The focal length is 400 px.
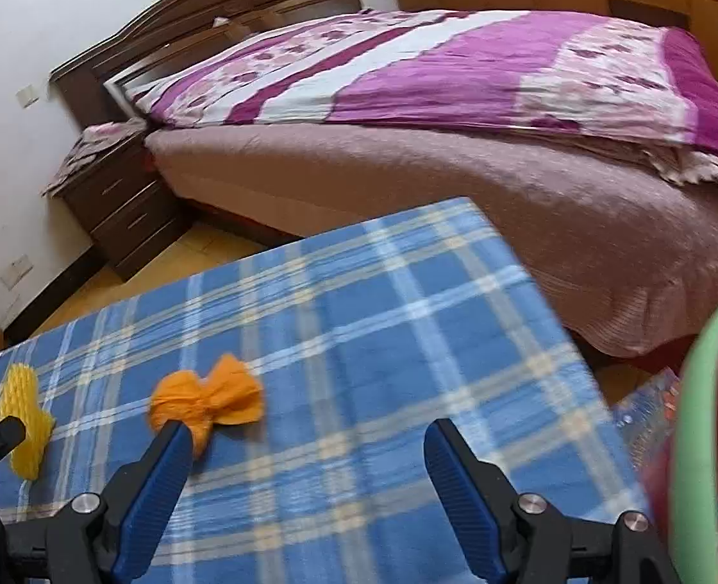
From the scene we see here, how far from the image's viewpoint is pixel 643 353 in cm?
49.6

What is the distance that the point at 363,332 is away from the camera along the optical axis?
23.0 cm

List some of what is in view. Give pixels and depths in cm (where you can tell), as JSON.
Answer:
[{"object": "yellow net", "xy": [27, 454]}, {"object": "orange net", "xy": [209, 400]}, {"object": "purple quilt", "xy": [498, 89], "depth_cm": 57.5}]

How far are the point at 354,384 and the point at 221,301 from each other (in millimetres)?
134

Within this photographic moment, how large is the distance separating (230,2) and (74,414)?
2.267 m

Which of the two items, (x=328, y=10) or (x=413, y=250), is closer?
(x=413, y=250)

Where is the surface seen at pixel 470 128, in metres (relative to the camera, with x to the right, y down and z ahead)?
(0.193, -0.274, 0.605)

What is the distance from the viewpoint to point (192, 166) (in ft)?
3.985

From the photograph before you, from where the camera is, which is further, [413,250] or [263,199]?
[263,199]

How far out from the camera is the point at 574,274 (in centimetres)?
54.0

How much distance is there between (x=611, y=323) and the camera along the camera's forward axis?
52.9cm

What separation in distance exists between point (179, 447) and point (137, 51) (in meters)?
2.047

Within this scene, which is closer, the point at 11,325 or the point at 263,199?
the point at 263,199

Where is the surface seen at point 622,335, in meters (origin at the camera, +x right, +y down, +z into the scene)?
(0.419, 0.058, 0.518)

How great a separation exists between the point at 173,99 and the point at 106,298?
90.3cm

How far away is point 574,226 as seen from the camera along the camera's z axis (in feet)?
1.631

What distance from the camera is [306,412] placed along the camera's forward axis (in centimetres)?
19.8

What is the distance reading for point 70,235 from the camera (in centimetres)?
149.2
